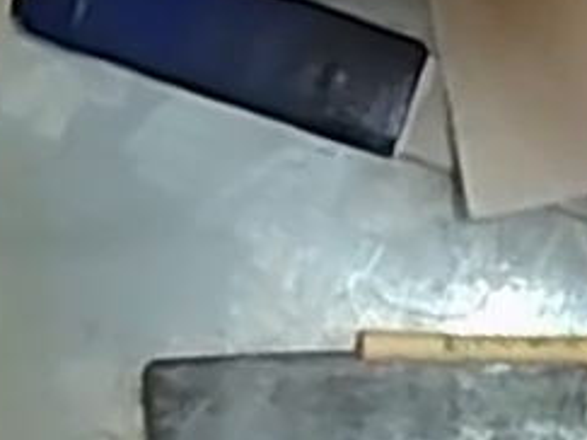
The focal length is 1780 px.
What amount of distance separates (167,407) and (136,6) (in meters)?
0.071

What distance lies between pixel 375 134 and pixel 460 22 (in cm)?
2.5

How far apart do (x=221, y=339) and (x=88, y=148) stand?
4.2 cm

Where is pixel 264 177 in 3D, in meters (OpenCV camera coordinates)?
(-0.005, -0.008, 0.323)

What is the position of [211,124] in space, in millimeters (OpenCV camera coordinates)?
(-15, -17, 326)

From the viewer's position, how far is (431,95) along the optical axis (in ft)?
1.053

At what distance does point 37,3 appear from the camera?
1.064 feet

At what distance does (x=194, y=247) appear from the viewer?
0.321 m

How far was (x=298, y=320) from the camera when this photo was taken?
12.50 inches

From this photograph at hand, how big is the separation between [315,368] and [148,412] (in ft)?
0.096

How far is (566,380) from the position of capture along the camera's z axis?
1.023ft

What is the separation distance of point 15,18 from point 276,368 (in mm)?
79

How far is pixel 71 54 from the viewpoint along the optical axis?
1.074ft

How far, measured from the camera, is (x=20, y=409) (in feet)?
1.047

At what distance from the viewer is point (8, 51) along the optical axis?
0.328 m

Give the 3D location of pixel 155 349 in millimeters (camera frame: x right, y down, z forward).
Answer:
(-24, 23, 319)

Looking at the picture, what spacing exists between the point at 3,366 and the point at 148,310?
0.087ft

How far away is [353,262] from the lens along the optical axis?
320 mm
